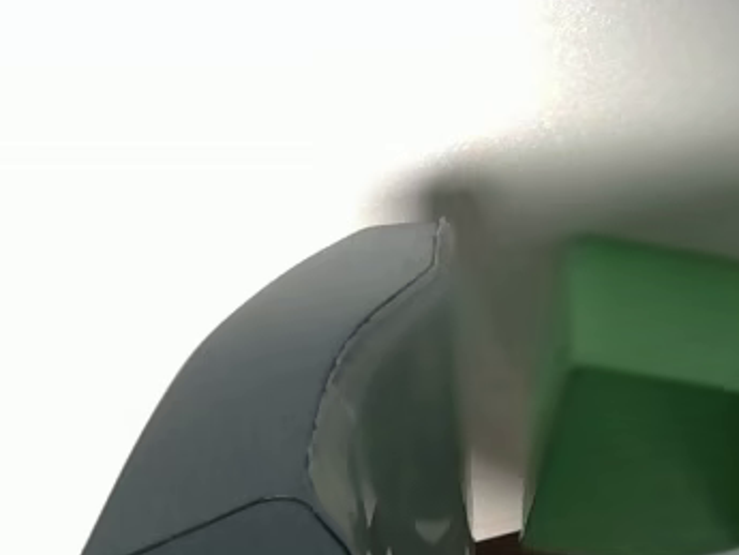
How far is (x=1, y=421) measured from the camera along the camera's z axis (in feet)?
0.660

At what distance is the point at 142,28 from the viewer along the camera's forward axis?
0.145 m

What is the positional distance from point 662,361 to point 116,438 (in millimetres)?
132

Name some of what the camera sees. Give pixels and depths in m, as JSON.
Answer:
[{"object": "green cube", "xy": [673, 401], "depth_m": 0.112}]

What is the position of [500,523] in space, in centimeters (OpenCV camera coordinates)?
(3.1, 5.7, 19.1)

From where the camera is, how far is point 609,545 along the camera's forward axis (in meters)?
0.124

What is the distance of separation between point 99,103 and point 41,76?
11mm

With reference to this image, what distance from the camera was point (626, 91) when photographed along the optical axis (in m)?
0.135

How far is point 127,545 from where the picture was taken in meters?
0.074

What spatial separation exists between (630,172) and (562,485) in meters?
0.055

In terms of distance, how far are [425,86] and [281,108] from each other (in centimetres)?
2.5

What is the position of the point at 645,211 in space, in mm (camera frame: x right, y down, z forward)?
(49, -12, 145)

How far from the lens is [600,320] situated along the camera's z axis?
123 millimetres

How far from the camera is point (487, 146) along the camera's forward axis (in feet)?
0.474

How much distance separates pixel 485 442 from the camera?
17.9cm

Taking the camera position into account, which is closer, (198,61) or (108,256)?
(198,61)

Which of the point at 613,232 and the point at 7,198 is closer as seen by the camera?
the point at 613,232

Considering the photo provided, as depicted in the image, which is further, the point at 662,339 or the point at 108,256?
the point at 108,256
